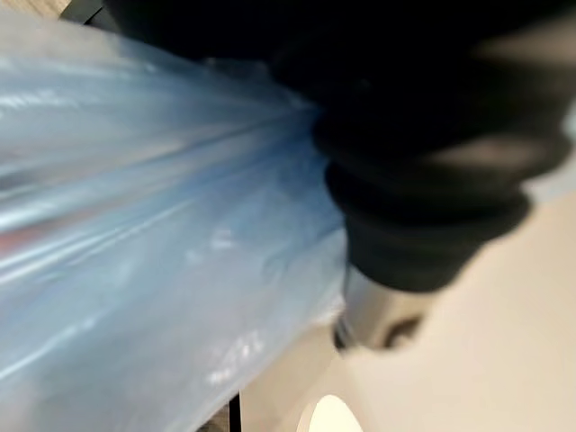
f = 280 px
Of the spot at pixel <136, 301> and the spot at pixel <535, 16>, is the latter farther from the camera?
No
what depth is the spot at pixel <32, 240> at
[m]
0.13m
What distance separates the spot at pixel <12, 399> from the camera (m)?
0.12m
what depth is the spot at pixel <66, 330> at
[m]
0.13m
What's the z-distance of the spot at pixel <18, 209> from the camera (m)?
0.12m
How distant is the spot at pixel <66, 330> from the spot at pixel <18, 209> (m)?
0.06m
